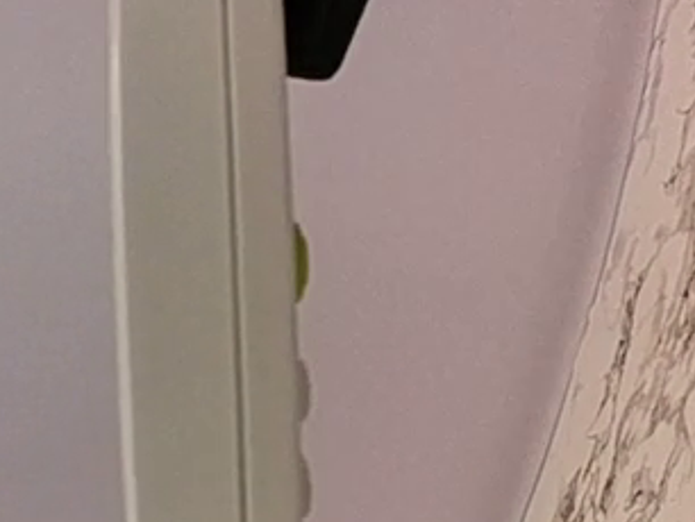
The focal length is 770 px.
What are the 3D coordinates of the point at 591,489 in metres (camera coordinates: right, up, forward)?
(0.170, -0.150, 0.492)

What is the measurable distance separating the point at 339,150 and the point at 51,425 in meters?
0.331

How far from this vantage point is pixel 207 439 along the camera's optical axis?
0.213ft

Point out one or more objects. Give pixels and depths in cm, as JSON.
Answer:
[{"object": "white remote", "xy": [201, 359], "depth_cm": 6.5}]

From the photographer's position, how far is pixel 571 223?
0.618 m

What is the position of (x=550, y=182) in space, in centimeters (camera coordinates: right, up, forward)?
(16.6, 6.5, 61.4)

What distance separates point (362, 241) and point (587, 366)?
19.9cm

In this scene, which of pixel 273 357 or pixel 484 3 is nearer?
pixel 273 357

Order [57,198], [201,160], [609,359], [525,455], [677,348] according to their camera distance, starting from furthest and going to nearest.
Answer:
[525,455]
[57,198]
[609,359]
[677,348]
[201,160]

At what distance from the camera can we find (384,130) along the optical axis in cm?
60.3

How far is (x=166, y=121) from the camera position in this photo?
6.5 cm

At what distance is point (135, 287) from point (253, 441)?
0.056ft

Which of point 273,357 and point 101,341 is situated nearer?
point 273,357

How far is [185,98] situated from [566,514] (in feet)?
1.701

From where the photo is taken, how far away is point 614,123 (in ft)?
2.010

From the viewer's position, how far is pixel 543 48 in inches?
23.82

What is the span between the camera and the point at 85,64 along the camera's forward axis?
1.901 feet

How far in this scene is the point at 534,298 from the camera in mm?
621
